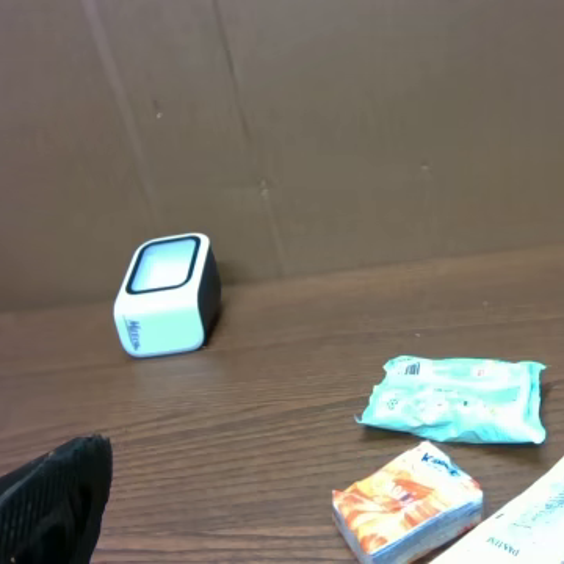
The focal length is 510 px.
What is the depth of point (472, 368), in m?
0.377
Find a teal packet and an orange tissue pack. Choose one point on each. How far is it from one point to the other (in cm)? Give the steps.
Teal packet: pixel (456, 400), depth ≈ 34.9 cm
Orange tissue pack: pixel (411, 506), depth ≈ 27.0 cm
Offset in the image plane ≈ 5.6 cm
Depth offset = 34.9 - 27.0 = 7.9 cm
Total distance = √(offset in the image plane² + depth offset²) = √(5.6² + 7.9²) = 9.7 cm
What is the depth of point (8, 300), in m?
0.727
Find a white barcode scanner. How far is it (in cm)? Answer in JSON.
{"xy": [166, 304], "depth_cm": 51.5}
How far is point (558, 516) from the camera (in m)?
0.237
